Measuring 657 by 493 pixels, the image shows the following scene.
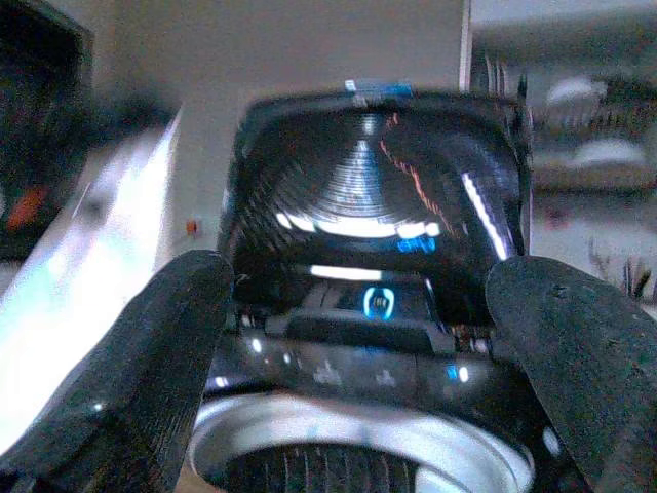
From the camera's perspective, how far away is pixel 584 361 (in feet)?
0.226

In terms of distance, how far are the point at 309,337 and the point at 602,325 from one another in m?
0.565

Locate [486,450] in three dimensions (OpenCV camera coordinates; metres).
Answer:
(0.186, 0.250, 0.493)

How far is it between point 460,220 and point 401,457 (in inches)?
13.53

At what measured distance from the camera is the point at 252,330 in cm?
62.6

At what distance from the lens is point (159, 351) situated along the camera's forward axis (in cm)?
6.4

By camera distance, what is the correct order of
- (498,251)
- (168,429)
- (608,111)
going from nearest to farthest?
(168,429), (498,251), (608,111)

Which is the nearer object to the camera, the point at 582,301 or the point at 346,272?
the point at 582,301

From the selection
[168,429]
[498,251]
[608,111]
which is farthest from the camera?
[608,111]

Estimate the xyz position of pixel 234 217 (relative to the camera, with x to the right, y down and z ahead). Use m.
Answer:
(-0.147, -0.037, 0.635)

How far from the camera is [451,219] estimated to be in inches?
21.71

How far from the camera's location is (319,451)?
0.628 meters

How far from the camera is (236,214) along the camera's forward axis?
0.635m

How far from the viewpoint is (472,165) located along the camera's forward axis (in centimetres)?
56.2

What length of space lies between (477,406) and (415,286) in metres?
0.170

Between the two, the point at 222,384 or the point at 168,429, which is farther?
the point at 222,384

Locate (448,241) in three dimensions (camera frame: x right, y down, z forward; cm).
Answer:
(15.6, 0.1, 54.9)

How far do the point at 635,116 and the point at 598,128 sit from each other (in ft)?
0.269

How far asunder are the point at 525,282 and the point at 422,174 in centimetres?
50.3

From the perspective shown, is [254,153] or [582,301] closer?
[582,301]

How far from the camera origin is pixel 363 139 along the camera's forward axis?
0.604 metres

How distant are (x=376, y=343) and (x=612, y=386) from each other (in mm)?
538

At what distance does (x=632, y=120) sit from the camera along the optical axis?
1077 mm
